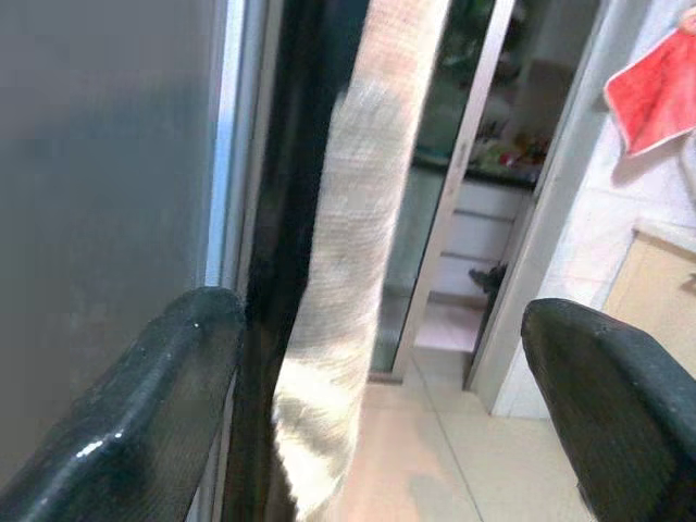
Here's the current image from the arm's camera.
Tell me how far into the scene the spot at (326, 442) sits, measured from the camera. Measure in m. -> Somewhere near 0.109 m.
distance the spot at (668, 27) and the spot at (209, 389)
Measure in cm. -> That's roughly 124.1 cm.
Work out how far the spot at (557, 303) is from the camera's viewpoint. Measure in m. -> I'd say 0.092 m.
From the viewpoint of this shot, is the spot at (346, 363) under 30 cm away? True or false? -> True
